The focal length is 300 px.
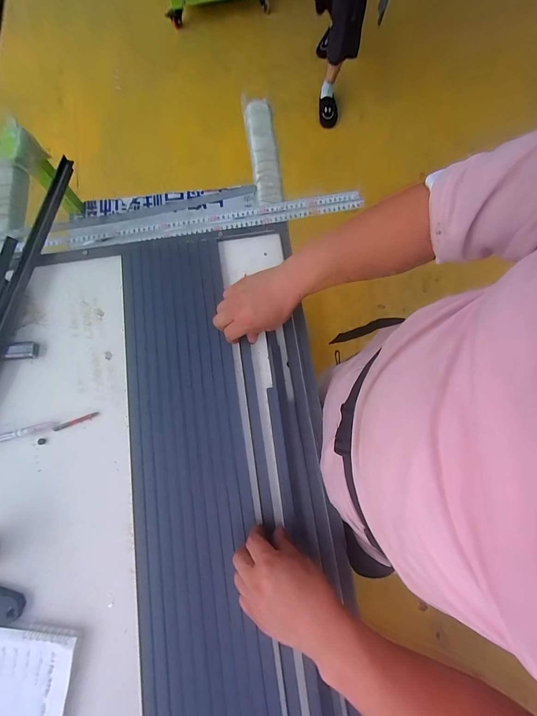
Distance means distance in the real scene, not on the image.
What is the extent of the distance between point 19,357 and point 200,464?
13.51 inches

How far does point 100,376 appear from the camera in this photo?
1.628ft

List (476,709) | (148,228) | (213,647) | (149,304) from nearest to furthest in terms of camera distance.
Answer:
(476,709)
(213,647)
(149,304)
(148,228)

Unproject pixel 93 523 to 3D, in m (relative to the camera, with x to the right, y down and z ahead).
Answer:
(-0.255, 0.241, 0.444)

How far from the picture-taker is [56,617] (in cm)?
40.8

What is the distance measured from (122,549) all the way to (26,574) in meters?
0.130

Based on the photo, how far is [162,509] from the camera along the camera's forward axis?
442 millimetres

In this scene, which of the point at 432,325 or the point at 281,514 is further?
the point at 281,514

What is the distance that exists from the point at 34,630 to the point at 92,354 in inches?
14.95

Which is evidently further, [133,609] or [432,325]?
[133,609]

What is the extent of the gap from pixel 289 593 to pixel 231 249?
508mm

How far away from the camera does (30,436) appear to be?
0.468m

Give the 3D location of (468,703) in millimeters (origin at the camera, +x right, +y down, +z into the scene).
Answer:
(175, 303, 266)

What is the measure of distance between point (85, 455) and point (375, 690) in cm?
44.7

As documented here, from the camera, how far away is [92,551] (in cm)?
43.5

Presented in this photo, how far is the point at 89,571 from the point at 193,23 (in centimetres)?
286.0

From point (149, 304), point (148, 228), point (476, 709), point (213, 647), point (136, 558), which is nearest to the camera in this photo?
point (476, 709)

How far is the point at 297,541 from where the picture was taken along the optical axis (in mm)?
413

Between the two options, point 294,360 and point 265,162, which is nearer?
point 294,360

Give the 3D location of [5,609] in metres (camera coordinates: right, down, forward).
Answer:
(-0.353, 0.337, 0.408)

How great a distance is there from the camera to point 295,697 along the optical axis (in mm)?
392

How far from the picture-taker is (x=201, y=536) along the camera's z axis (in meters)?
0.431

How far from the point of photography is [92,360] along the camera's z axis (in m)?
0.503
